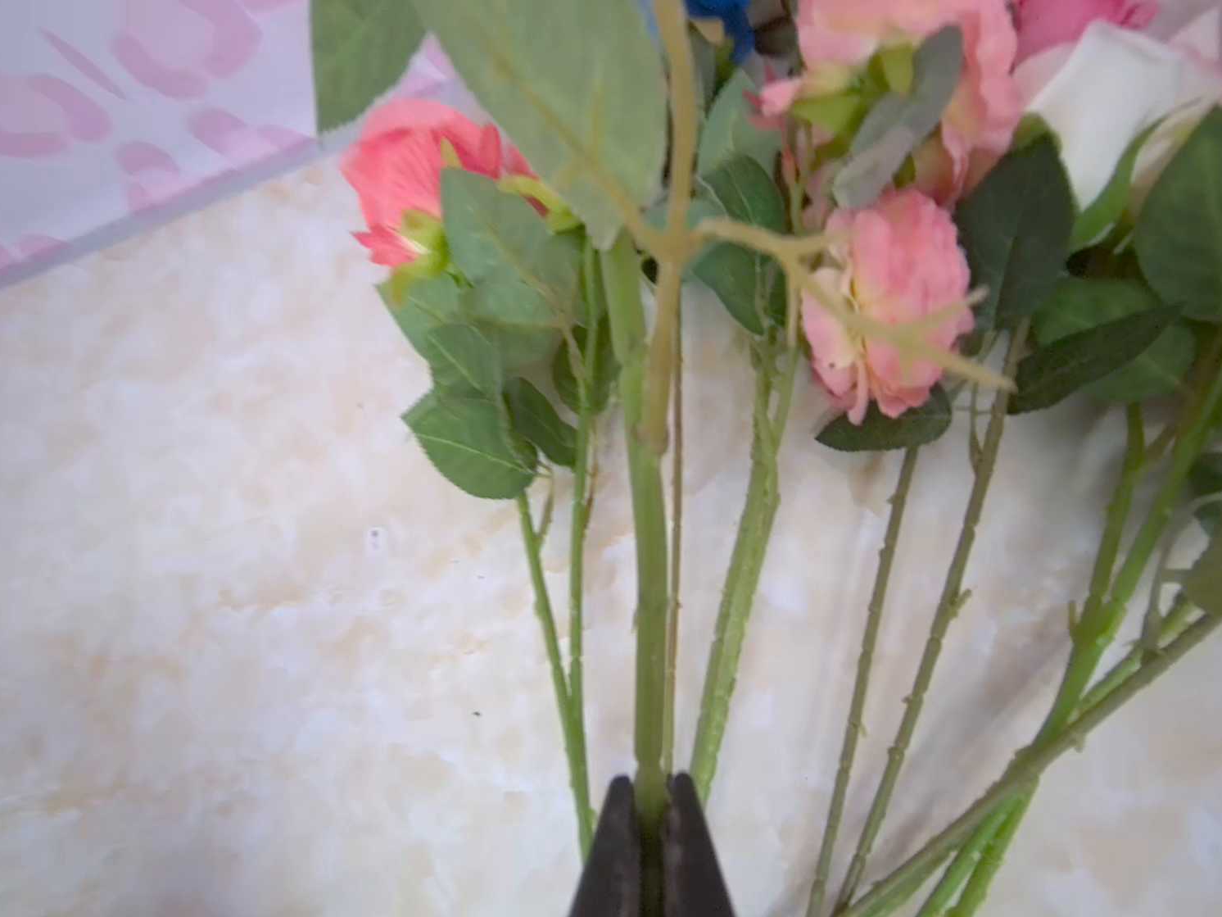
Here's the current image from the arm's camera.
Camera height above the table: 22.8 cm
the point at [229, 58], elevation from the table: 3.7 cm
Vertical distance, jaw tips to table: 12.8 cm
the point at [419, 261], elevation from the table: 3.2 cm
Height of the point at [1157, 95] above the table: 6.1 cm
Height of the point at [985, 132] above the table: 6.7 cm
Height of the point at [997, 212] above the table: 5.5 cm
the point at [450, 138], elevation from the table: 5.0 cm
